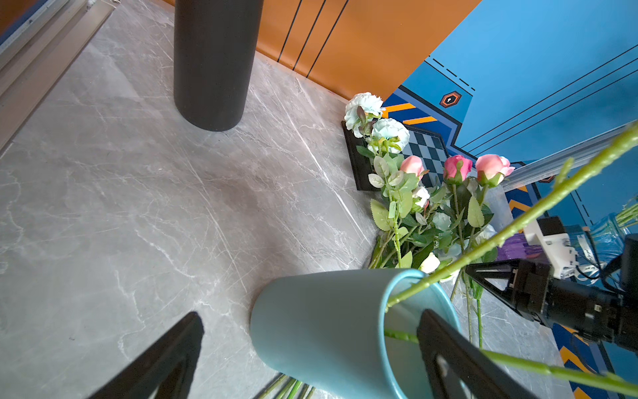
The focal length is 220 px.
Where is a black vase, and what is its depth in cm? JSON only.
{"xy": [216, 25], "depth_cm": 22.3}
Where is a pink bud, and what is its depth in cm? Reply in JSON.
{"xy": [450, 176], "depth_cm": 45.1}
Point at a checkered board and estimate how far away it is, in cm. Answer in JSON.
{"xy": [426, 146], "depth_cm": 56.2}
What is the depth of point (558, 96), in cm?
53.1
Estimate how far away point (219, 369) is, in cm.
24.9
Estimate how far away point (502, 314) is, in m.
0.524
